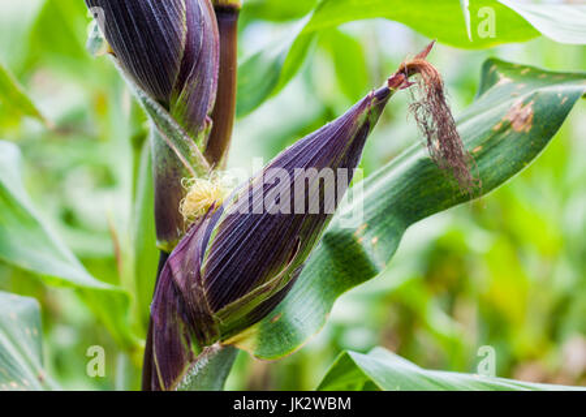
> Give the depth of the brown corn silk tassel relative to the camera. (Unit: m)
0.585 m
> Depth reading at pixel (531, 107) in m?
0.689 m
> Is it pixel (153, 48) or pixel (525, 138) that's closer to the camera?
pixel (153, 48)
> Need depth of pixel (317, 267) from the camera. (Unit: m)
0.690 m
